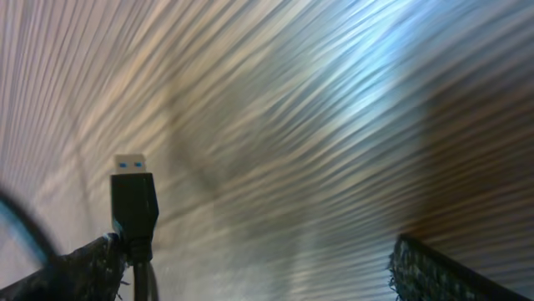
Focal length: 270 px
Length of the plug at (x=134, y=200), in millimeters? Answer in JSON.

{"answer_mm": 43}

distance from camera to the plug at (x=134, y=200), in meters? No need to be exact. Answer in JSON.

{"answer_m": 0.10}

